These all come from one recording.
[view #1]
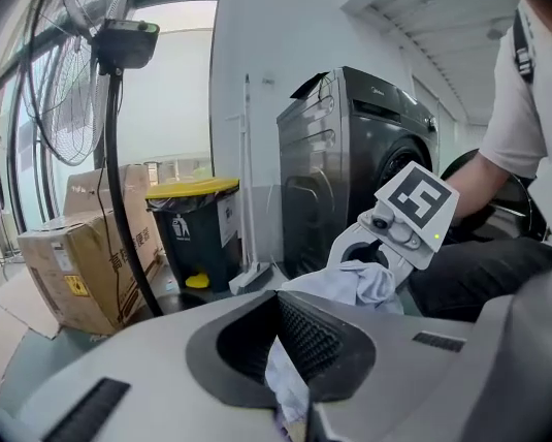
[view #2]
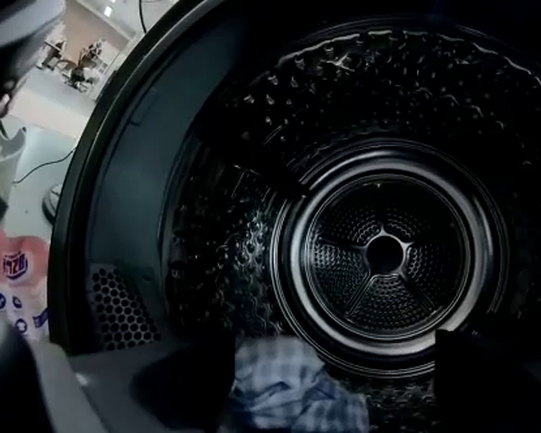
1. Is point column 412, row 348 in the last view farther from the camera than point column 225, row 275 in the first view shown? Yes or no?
No.
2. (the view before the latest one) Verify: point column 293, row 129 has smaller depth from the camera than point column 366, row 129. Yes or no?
No.
